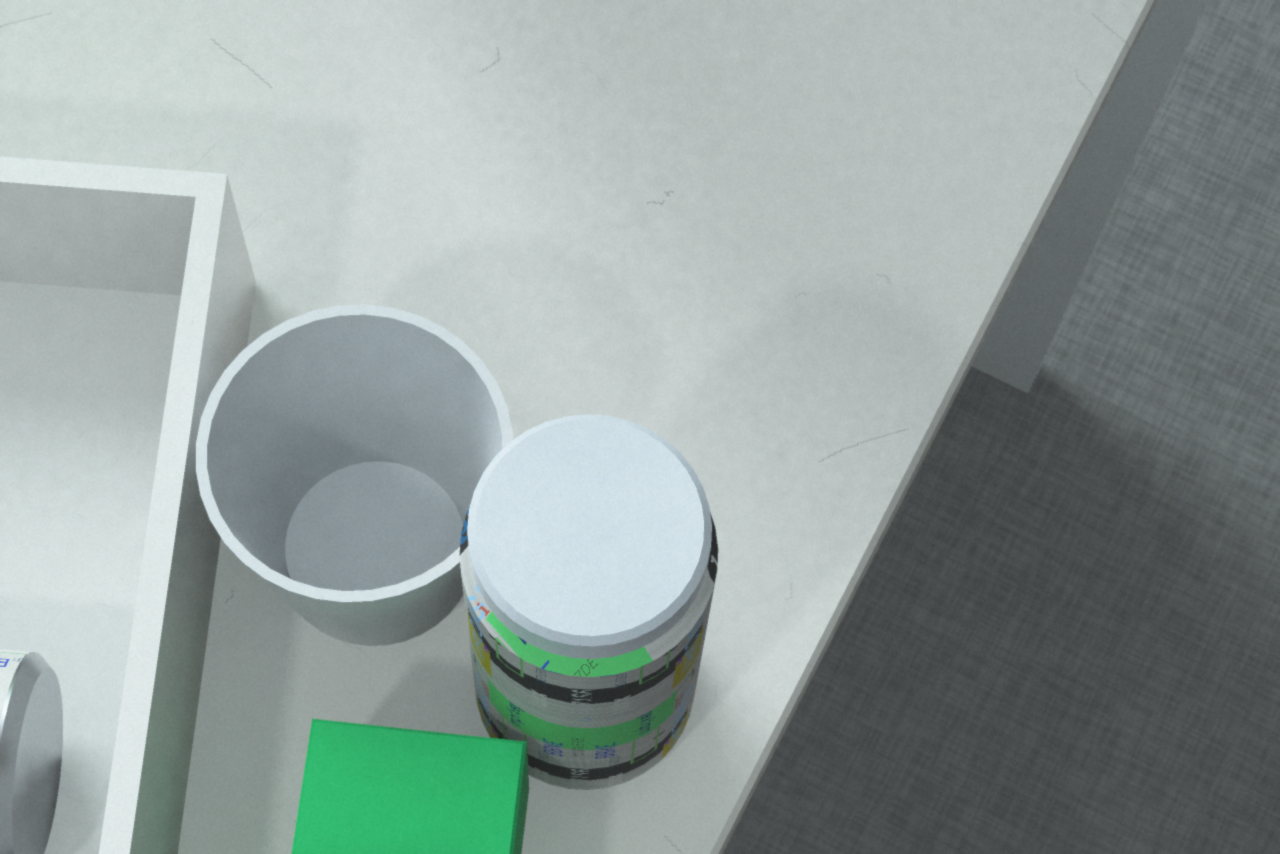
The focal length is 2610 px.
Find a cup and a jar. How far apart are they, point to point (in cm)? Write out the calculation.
Cup: at (352, 466), depth ≈ 78.5 cm
Jar: at (588, 597), depth ≈ 62.2 cm
Gap across the image ≈ 8.0 cm
Depth gap = 78.5 - 62.2 = 16.3 cm
Total distance = √(gap across the image² + depth gap²) = √(8.0² + 16.3²) = 18.2 cm
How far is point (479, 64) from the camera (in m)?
0.839
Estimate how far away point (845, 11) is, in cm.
85.0
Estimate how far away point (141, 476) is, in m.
0.783
